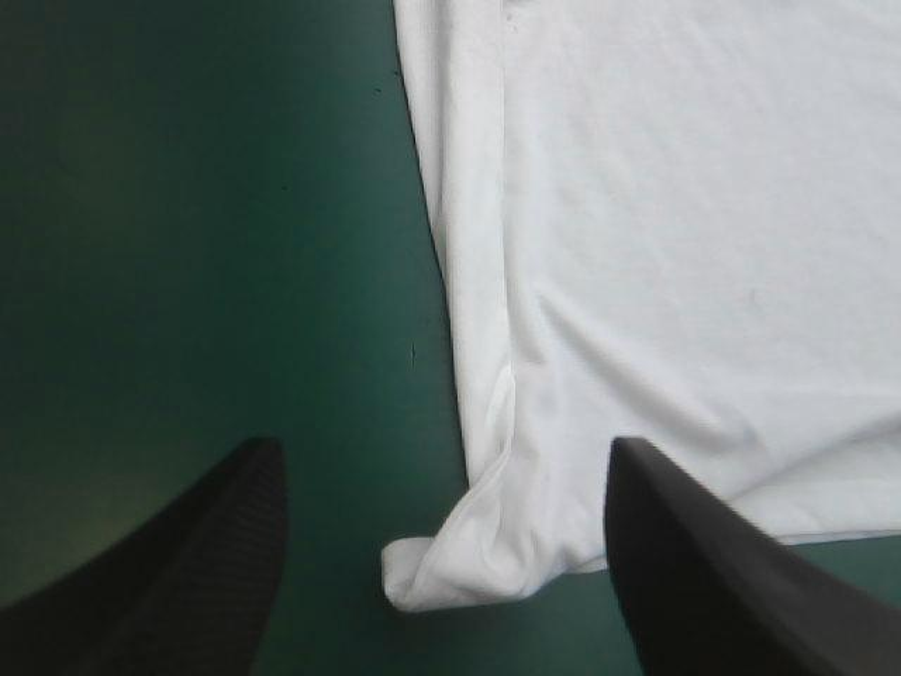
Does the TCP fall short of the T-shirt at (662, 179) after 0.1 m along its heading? Yes.
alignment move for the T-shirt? 0.107 m right / 0.008 m up.
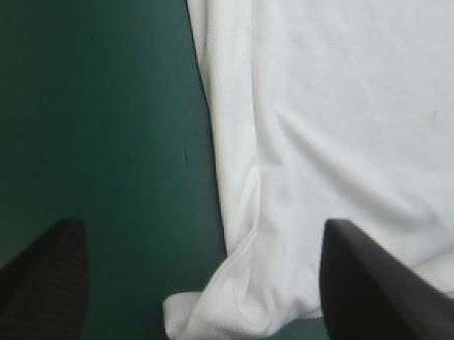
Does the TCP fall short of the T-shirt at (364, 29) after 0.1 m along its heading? Yes.
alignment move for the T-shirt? 0.108 m right / 0.009 m up.
